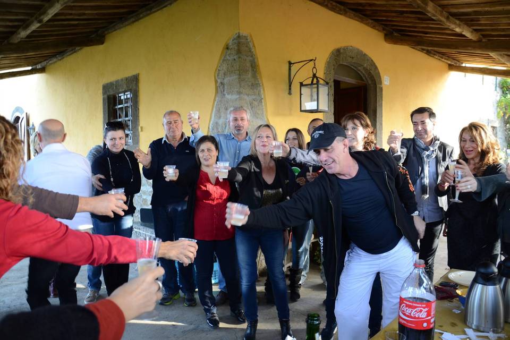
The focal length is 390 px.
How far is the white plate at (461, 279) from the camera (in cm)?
230.3
